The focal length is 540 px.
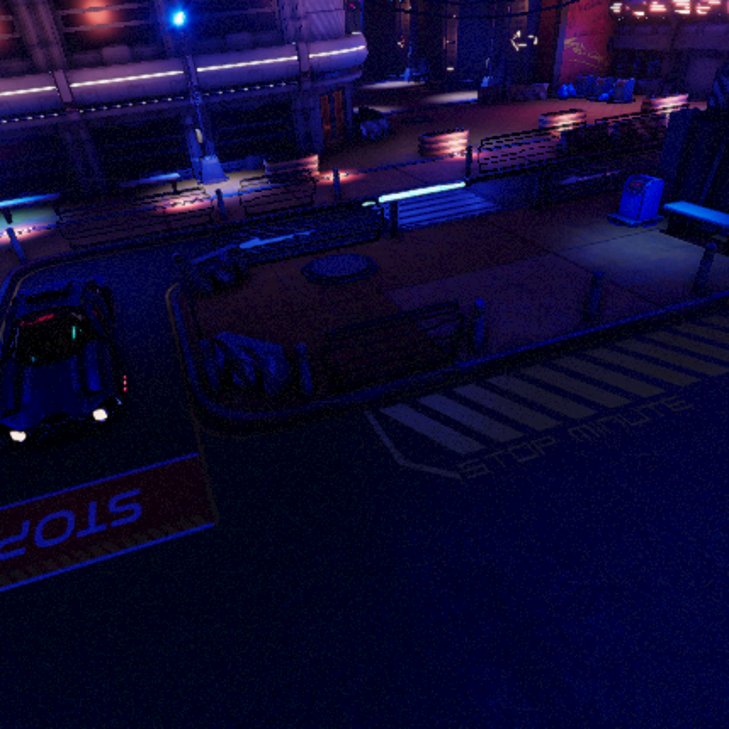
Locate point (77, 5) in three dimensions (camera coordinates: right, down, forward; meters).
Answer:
(-11.12, -13.66, 22.17)

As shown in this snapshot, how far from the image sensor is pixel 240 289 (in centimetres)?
1470

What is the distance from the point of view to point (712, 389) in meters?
9.89

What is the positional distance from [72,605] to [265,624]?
2.65m

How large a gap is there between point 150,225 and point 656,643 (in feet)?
61.7

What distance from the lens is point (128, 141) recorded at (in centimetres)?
2468

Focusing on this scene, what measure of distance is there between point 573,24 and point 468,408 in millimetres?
35324

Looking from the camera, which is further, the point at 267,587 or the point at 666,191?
the point at 666,191

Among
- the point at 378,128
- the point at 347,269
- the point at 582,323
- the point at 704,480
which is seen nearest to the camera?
the point at 704,480

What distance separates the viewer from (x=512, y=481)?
26.9 feet

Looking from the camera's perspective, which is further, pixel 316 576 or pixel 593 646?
pixel 316 576

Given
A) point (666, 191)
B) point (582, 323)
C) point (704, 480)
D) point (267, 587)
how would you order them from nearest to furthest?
point (267, 587) < point (704, 480) < point (582, 323) < point (666, 191)

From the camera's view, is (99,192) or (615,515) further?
(99,192)

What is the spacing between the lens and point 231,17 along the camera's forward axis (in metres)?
24.3

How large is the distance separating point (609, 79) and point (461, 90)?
12357 millimetres

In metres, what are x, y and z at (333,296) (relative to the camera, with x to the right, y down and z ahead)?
(-0.79, -1.64, 13.91)

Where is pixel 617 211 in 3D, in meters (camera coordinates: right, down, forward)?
(7.57, -4.48, 17.23)

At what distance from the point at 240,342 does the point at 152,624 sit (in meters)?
5.34

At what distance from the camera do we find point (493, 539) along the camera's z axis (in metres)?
7.27

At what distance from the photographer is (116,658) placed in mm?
6026

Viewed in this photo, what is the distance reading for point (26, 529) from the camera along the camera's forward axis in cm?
790

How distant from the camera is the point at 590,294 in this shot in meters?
11.6

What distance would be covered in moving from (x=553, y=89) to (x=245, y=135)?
21657mm
